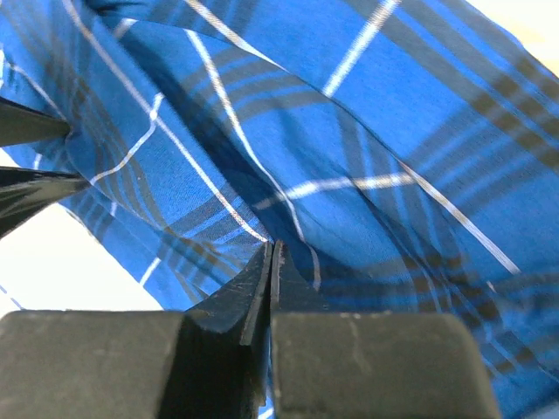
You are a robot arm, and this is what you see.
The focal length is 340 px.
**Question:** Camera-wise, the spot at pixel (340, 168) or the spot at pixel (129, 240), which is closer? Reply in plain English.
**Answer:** Closer: the spot at pixel (340, 168)

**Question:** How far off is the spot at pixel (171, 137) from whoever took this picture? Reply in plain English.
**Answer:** About 155 mm.

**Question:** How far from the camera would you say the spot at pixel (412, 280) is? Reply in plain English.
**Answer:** The spot at pixel (412, 280) sits about 149 mm away.

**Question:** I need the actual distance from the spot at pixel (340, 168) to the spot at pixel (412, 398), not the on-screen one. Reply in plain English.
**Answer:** I'd say 123 mm.

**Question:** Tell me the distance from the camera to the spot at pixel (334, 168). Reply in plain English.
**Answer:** 146 mm.

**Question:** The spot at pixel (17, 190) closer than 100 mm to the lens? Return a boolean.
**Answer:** false

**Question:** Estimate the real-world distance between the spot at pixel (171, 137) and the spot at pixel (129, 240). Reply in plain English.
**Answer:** Around 114 mm.

